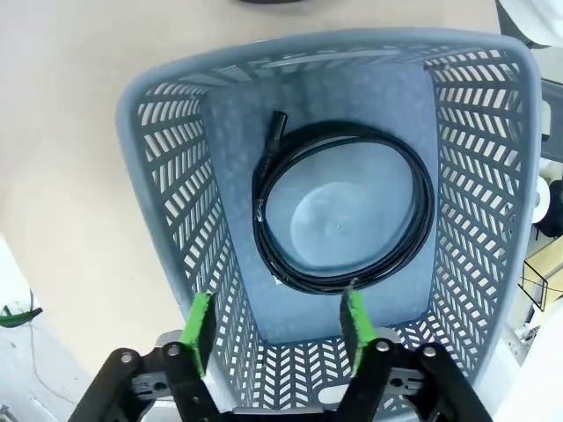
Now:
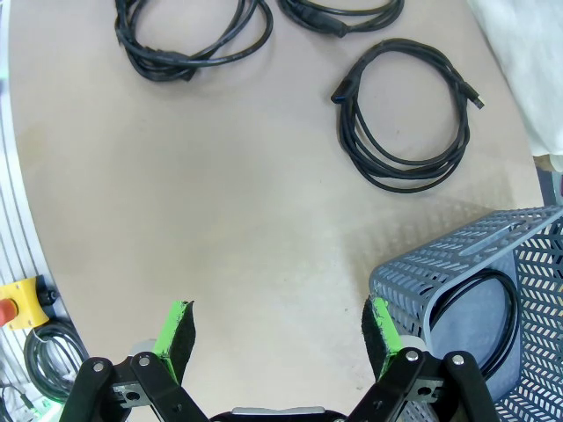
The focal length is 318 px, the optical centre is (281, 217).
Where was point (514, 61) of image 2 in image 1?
out of view
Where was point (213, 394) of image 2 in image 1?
[54, 208]
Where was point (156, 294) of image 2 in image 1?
[17, 104]
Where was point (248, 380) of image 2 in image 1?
[79, 197]
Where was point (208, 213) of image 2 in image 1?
[59, 26]
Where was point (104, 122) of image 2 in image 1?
out of view
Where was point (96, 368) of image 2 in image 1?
on the gripper
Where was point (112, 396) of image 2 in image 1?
on the gripper
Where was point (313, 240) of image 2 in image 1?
[143, 50]
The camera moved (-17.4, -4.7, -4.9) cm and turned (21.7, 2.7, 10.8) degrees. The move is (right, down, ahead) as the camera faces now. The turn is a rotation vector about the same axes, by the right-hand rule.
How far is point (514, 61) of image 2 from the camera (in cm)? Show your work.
Match in image 1: out of view, so can't triangulate
Estimated depth: about 30.0 cm
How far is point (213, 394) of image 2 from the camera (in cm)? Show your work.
Match in image 1: (54, 208)
Lens distortion: too large to triangulate
Estimated depth: about 29.4 cm
